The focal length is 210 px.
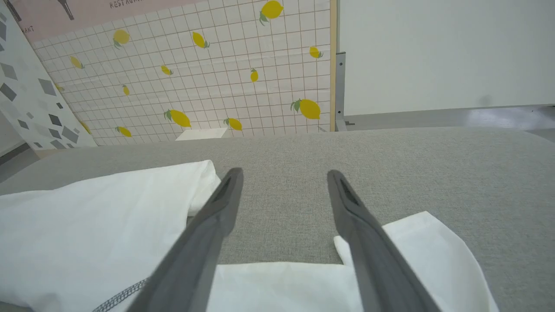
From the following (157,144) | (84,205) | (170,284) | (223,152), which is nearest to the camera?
(170,284)

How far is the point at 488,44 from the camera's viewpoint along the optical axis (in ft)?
2.572

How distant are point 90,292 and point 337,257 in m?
0.204

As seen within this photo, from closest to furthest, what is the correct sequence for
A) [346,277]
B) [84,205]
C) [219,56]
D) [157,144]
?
[346,277] < [84,205] < [157,144] < [219,56]

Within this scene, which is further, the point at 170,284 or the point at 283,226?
the point at 283,226

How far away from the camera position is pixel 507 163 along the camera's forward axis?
25.4 cm

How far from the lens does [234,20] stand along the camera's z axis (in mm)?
715

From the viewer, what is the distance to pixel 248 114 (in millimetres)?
911

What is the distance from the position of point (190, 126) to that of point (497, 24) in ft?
4.256

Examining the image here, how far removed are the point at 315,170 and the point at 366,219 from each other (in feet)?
0.669

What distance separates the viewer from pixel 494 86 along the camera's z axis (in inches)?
34.05

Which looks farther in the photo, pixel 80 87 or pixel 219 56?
pixel 80 87

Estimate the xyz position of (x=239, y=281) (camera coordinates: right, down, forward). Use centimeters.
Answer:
(-2.9, 10.0, 16.7)

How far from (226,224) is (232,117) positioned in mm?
890

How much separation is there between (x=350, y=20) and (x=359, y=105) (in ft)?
1.168

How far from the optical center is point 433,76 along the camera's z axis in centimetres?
88.0

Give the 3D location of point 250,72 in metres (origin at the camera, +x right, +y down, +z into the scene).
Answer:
(-0.098, -0.313, 0.809)

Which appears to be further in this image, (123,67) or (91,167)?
(123,67)

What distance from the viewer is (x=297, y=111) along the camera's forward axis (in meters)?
0.870

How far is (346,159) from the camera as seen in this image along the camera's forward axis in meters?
0.293

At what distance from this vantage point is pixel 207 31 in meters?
0.747

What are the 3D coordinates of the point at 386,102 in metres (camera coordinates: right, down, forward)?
(0.504, -0.240, 0.974)

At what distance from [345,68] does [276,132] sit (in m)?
0.402
